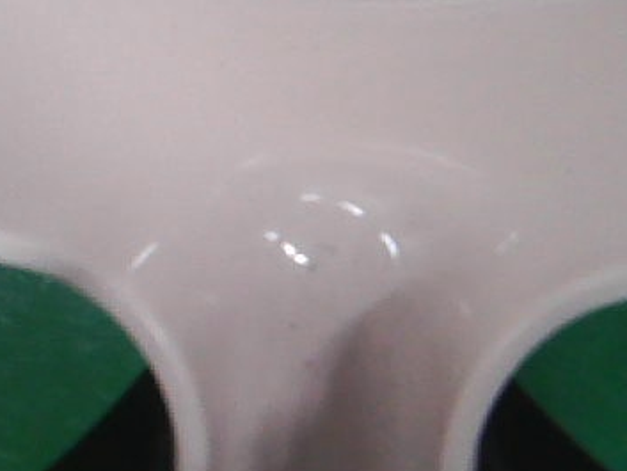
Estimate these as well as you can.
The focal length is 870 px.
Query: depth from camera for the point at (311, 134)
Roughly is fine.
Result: 0.12 m
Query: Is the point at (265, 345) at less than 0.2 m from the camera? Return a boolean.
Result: True
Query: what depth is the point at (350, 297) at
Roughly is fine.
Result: 0.10 m
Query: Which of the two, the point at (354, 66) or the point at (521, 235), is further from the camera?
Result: The point at (354, 66)
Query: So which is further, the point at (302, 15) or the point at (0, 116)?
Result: The point at (302, 15)
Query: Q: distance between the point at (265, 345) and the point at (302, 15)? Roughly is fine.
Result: 0.06 m
